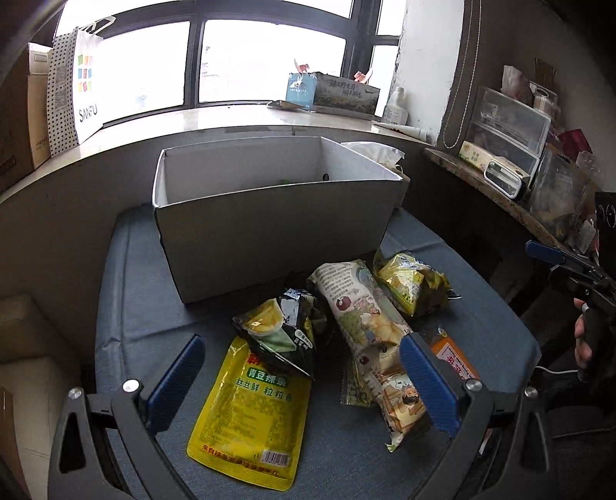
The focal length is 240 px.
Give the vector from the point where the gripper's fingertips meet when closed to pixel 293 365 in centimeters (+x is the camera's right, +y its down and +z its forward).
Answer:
(-0.7, 3.5, 2.7)

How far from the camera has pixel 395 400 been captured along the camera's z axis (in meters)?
0.136

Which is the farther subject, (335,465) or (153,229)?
(153,229)

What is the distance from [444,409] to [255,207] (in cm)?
19.9

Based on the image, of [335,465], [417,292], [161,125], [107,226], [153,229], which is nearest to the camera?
[335,465]

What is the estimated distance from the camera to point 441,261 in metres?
0.361

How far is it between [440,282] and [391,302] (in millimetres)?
69

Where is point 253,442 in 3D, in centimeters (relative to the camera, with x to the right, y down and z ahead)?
(-3.7, 13.2, 13.8)

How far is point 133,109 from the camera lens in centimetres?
59.0

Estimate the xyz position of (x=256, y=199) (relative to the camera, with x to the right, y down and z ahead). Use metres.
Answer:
(-0.041, -0.059, 0.200)

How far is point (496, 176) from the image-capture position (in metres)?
0.486

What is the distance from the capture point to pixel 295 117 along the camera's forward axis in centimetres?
53.7

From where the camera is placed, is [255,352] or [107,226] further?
[107,226]

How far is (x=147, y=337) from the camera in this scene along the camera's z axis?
19.8 centimetres

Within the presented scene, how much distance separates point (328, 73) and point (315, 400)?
1.248 metres

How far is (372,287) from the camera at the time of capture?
205 mm

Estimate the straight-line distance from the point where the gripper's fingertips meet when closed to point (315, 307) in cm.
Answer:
7.4

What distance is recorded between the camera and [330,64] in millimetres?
820

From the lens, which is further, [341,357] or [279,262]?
[279,262]

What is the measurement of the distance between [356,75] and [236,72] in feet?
1.605

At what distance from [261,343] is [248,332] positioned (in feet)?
0.061

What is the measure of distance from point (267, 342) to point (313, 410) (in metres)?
0.076

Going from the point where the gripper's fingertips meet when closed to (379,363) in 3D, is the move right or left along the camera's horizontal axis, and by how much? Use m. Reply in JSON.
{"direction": "right", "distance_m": 0.055}

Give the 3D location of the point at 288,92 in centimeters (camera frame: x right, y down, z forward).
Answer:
(-6.2, -72.0, 78.3)

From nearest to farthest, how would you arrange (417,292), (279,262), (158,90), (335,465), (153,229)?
(335,465)
(417,292)
(279,262)
(153,229)
(158,90)

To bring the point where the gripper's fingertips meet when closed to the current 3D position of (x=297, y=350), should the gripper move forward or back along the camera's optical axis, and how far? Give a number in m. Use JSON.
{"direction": "forward", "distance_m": 0.030}

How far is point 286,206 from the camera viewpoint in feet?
0.725
